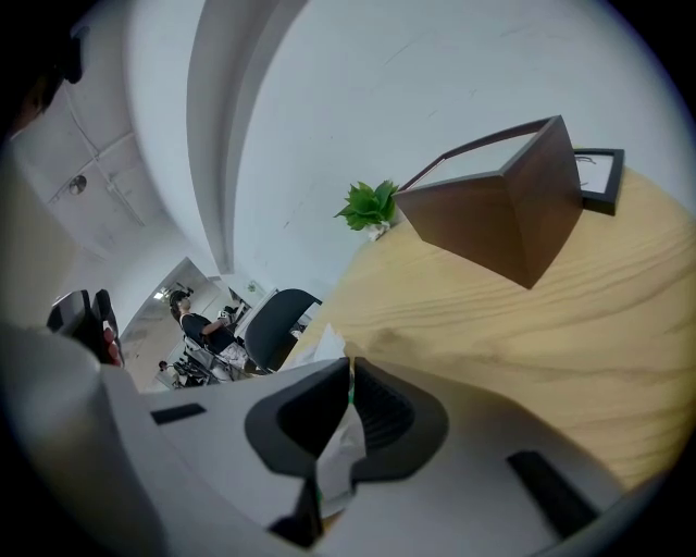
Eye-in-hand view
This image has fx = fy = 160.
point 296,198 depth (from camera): 0.59 metres.
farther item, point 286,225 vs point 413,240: Point 286,225.
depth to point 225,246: 1.58 metres.
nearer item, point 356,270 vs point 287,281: Point 356,270.
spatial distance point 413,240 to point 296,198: 0.49 metres.
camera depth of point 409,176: 0.35 metres.
